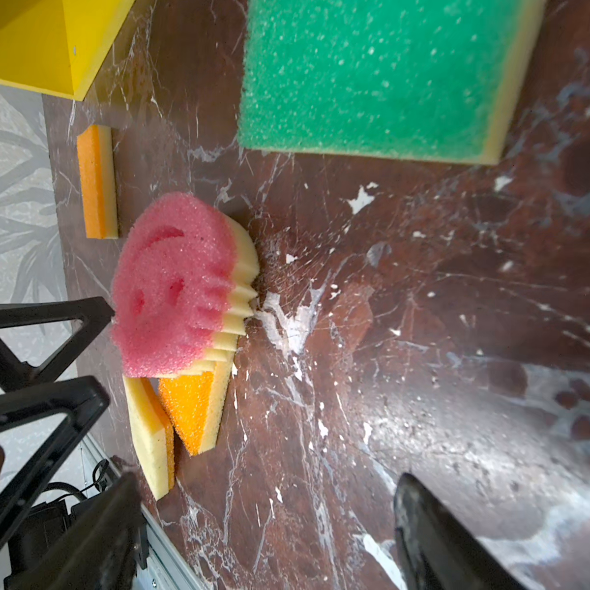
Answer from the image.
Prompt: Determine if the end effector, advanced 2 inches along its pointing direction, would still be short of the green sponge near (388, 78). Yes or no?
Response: yes

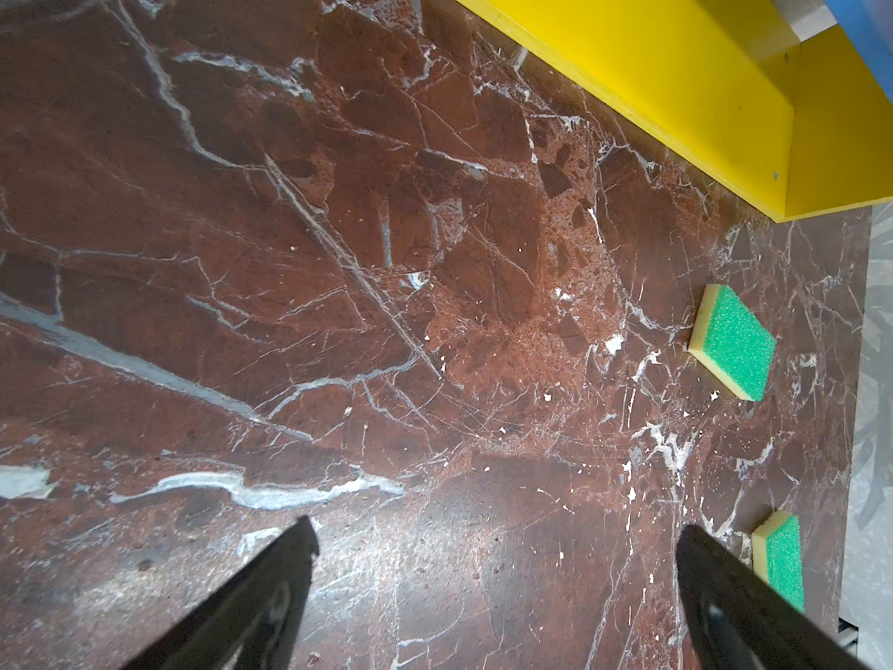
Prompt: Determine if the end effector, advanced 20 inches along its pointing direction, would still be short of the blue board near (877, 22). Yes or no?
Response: no

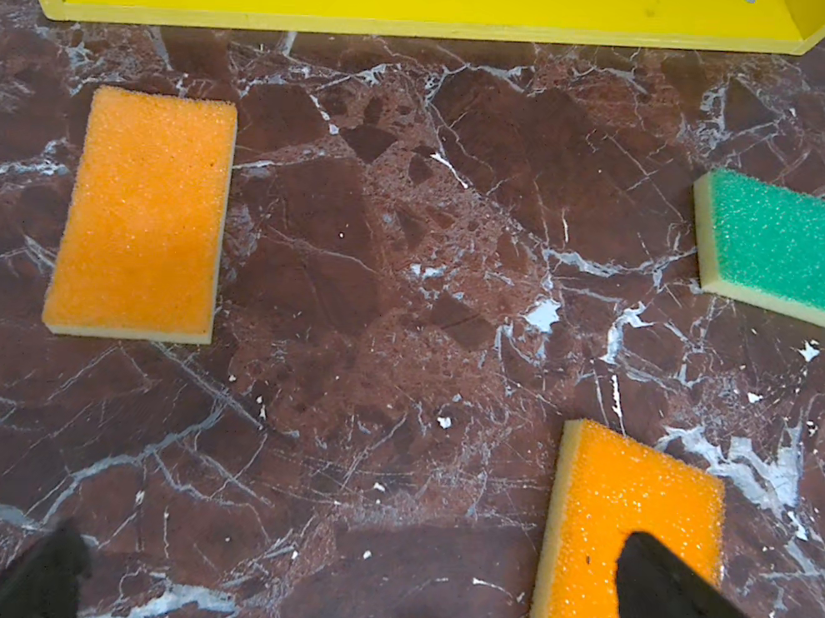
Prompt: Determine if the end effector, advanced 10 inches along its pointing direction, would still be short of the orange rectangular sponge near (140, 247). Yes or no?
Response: no

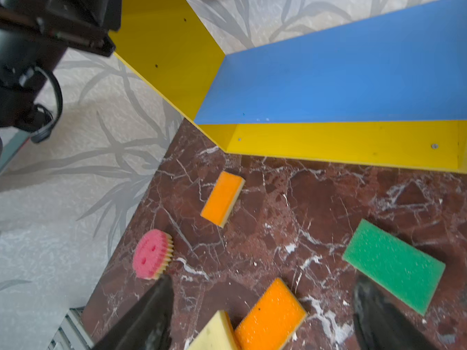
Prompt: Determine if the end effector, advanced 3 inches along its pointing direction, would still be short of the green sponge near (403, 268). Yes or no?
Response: yes

